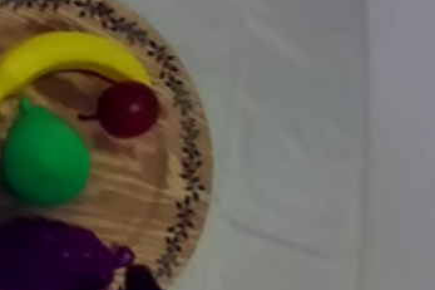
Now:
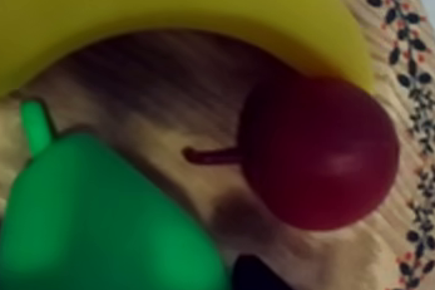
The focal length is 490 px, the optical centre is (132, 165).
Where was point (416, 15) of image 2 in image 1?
[171, 56]
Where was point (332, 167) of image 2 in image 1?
[129, 109]
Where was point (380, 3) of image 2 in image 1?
[153, 53]
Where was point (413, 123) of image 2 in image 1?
[174, 101]
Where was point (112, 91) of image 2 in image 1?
[49, 94]
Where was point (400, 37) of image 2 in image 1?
[164, 66]
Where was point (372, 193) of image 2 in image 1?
[148, 116]
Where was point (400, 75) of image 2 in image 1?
[165, 82]
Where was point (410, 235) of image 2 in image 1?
[184, 149]
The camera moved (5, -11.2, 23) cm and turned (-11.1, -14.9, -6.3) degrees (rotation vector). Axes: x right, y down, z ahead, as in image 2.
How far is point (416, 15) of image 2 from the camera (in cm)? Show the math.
Same point in image 1: (171, 56)
Lens distortion: too large to triangulate
Estimated depth ≈ 16.1 cm
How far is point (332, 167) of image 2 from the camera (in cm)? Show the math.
Same point in image 1: (129, 109)
Lens distortion: too large to triangulate
Estimated depth ≈ 12.5 cm
